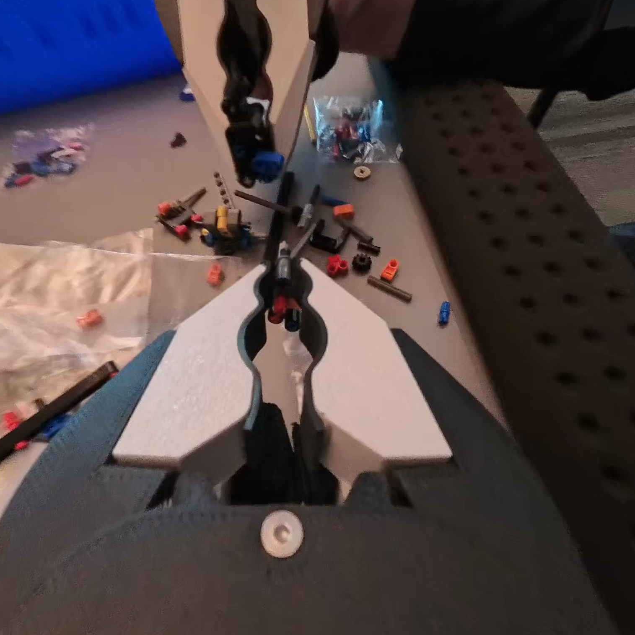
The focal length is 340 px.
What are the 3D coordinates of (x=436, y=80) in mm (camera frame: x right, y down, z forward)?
(103, -211, 298)

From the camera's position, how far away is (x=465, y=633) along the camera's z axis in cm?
4.5

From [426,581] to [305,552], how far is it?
0.02 meters

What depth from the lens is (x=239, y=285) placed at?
0.11 m

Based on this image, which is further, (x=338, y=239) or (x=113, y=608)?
(x=338, y=239)

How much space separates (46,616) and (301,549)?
3.3 cm

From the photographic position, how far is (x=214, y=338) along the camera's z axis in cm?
8.9

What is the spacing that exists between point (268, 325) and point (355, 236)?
0.10 metres

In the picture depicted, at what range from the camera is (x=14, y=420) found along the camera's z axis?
0.577ft

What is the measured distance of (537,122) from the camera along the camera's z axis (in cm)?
67.6

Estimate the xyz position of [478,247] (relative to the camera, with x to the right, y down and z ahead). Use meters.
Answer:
(0.099, -0.046, 0.222)

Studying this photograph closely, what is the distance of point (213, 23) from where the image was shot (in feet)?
0.51

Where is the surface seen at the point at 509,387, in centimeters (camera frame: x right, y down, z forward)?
(10.1, 3.6, 19.5)

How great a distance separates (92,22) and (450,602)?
0.48m

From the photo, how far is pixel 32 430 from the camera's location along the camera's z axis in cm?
17.1

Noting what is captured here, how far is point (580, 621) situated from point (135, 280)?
270mm

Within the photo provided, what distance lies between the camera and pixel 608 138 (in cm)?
126.7

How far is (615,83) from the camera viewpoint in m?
0.31

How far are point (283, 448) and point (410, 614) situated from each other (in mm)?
156
